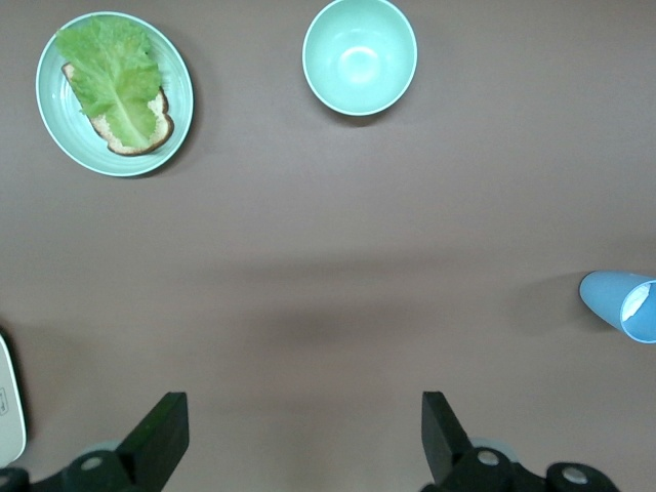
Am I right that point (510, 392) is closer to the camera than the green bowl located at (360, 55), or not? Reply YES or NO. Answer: NO.
